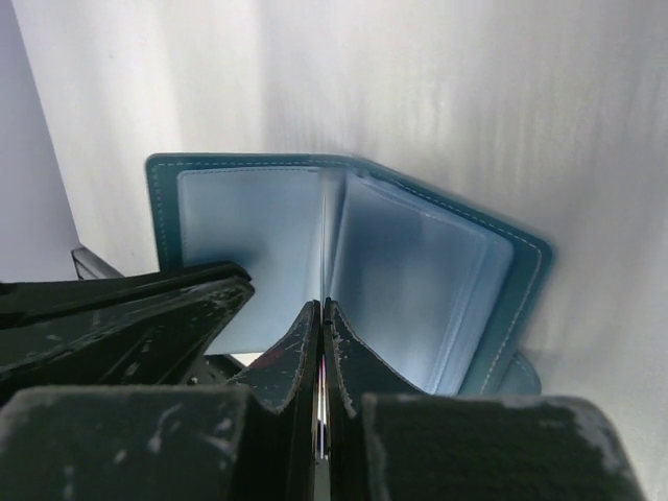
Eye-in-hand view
> Which is nearer to the camera, would you say: pixel (301, 193) or pixel (599, 240)?
pixel (599, 240)
> Range to pixel (494, 289)?
~5.3 in
> At what distance from the camera does pixel (405, 175) appear?
~5.9 in
> Is distance camera to pixel (663, 232) smaller than 8 in?
yes
> Distance of pixel (600, 290) from the lens?
~4.4 in
> Tell me if pixel (486, 73) is beyond 9 in from the camera.
no
